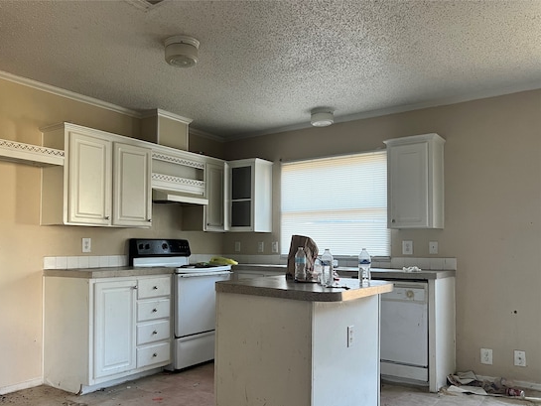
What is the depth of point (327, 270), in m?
2.562
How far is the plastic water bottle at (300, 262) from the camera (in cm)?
271.3
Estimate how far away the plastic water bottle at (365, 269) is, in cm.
276.2
